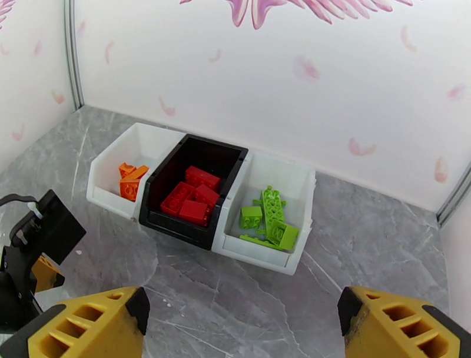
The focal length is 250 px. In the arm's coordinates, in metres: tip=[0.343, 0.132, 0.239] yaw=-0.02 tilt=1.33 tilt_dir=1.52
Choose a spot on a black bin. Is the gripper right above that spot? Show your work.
Black bin: pixel (218, 158)
Spot straight below the gripper: below the picture
Offset right in the picture ≈ -0.026 m
Offset up in the picture ≈ 0.330 m
Picture right, in the arm's axes = (cos(yaw), sin(yaw)) = (cos(-0.02), sin(-0.02)) = (1.000, -0.020)
Picture up, in the arm's axes = (-sin(yaw), cos(yaw)) = (0.020, 1.000)
Move = offset right · picture right + offset up · picture up = -0.026 · (1.000, -0.020) + 0.330 · (0.020, 1.000) = (-0.019, 0.331) m
Goal = tip + move = (0.343, 0.132) + (-0.019, 0.331) = (0.324, 0.463) m
Distance to move = √((-0.019)² + 0.331²) = 0.332 m
Lined up (within 0.02 m)? 0.332 ≥ 0.02, so no
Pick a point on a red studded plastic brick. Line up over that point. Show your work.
Red studded plastic brick: pixel (196, 176)
Spot straight below the gripper: below the picture
Offset right in the picture ≈ -0.059 m
Offset up in the picture ≈ 0.291 m
Picture right, in the arm's axes = (cos(yaw), sin(yaw)) = (cos(-0.02), sin(-0.02)) = (1.000, -0.020)
Picture up, in the arm's axes = (-sin(yaw), cos(yaw)) = (0.020, 1.000)
Move = offset right · picture right + offset up · picture up = -0.059 · (1.000, -0.020) + 0.291 · (0.020, 1.000) = (-0.053, 0.292) m
Goal = tip + move = (0.343, 0.132) + (-0.053, 0.292) = (0.290, 0.424) m
Distance to move = √((-0.053)² + 0.292²) = 0.297 m
Already lined up (within 0.02 m)? 0.297 ≥ 0.02, so no
